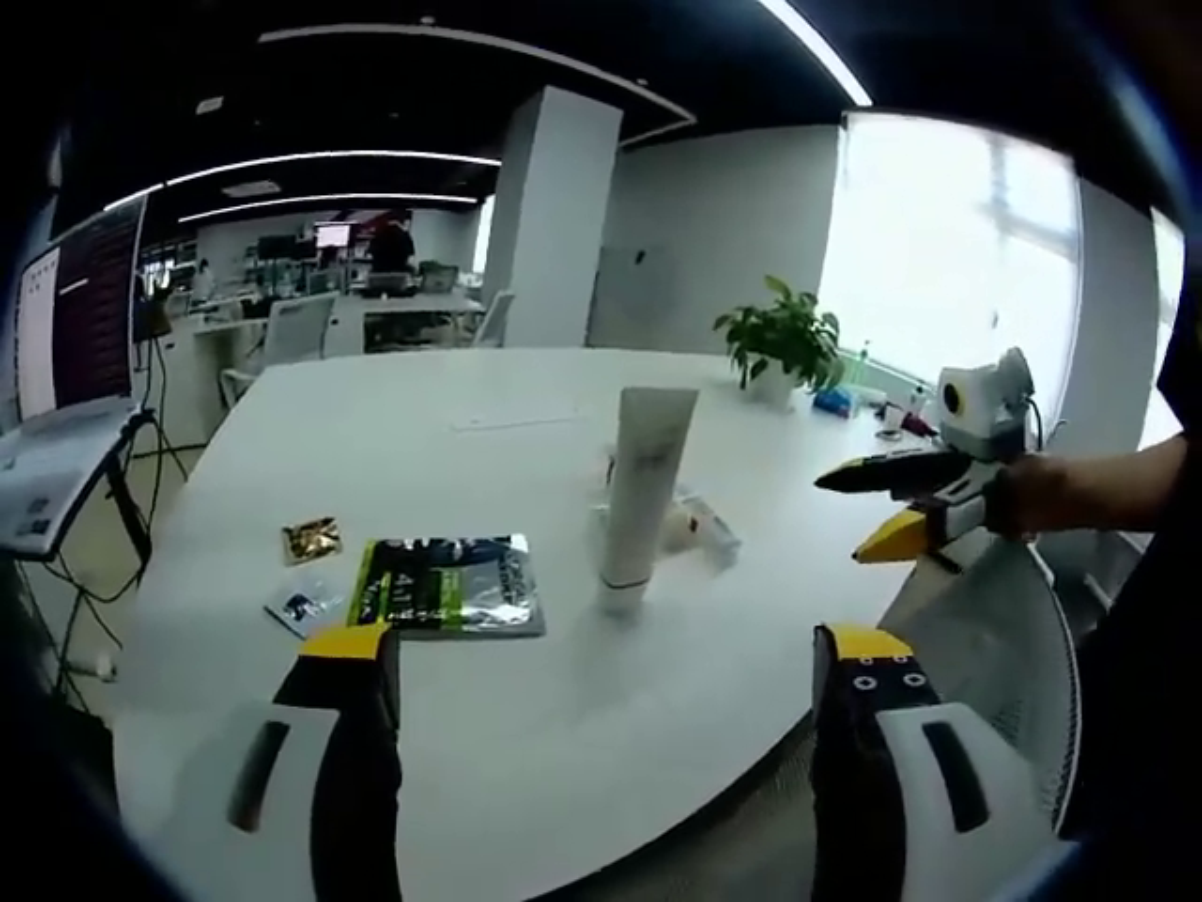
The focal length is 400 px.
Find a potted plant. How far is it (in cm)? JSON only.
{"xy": [778, 342], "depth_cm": 97.4}
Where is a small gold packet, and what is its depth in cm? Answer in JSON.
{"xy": [310, 544], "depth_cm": 30.2}
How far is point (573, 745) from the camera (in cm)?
19.9
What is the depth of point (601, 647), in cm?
27.9
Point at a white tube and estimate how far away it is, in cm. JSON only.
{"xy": [639, 493], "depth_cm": 26.5}
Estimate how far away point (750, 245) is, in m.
2.619
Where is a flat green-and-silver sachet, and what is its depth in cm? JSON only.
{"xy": [446, 587], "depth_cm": 29.9}
